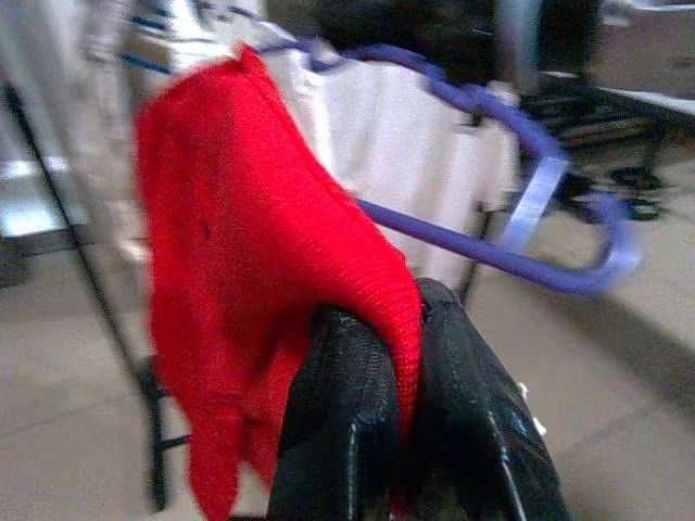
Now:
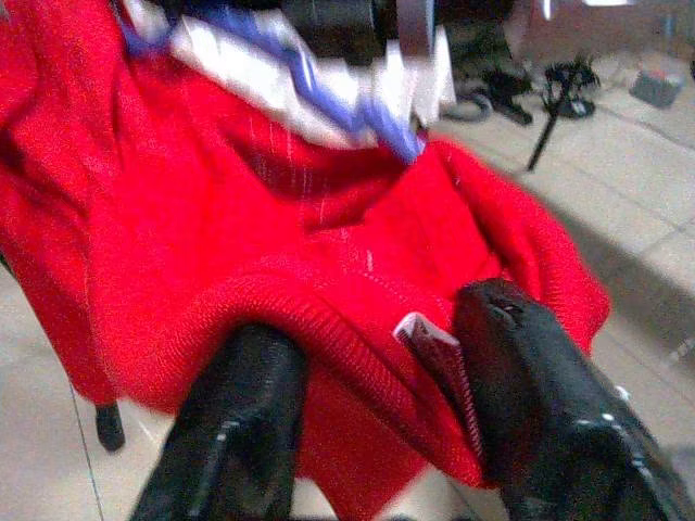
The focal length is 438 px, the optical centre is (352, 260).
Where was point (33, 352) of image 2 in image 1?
[103, 397]
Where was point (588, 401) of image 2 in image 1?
on the gripper
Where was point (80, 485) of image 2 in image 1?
out of view
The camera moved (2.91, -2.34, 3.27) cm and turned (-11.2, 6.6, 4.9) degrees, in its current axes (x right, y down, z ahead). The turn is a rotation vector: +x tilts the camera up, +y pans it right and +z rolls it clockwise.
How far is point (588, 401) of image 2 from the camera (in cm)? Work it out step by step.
In image 1: it moves with the camera, so can't triangulate
Depth by eye ~ 5.9 cm
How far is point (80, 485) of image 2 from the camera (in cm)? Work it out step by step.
In image 1: out of view, so can't triangulate
Depth by eye ~ 75.1 cm
